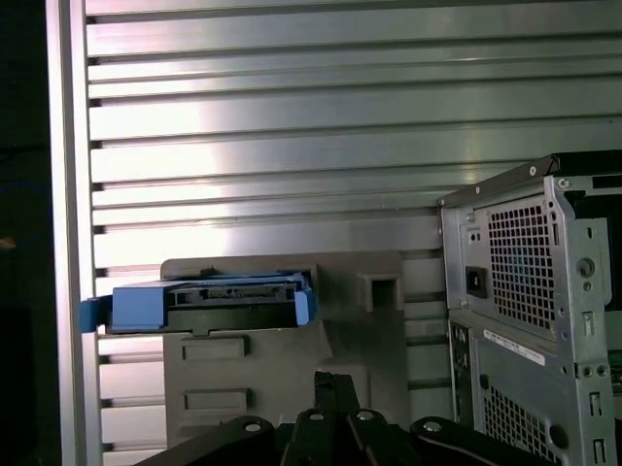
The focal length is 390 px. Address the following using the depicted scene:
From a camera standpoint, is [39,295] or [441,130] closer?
[441,130]

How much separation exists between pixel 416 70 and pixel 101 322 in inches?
13.11

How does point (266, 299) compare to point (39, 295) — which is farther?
point (39, 295)

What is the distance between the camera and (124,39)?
358 millimetres

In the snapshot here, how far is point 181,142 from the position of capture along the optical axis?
356 mm

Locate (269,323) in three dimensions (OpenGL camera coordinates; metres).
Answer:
(-0.021, -0.044, -0.196)

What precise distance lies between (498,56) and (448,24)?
0.056 meters

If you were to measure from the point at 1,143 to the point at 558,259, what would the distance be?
1.471 m

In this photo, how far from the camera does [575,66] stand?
1.194 ft

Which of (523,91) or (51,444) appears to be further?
(51,444)

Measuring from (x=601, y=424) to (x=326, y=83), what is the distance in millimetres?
319

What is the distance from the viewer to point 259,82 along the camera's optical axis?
358mm

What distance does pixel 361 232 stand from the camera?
354mm

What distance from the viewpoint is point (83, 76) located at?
356 millimetres

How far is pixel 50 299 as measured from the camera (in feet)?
3.724

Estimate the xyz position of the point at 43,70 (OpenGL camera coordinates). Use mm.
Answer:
(-824, 515, -1167)

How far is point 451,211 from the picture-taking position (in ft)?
1.134

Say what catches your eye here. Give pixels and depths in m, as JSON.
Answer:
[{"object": "disk", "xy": [209, 296], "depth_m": 0.198}]
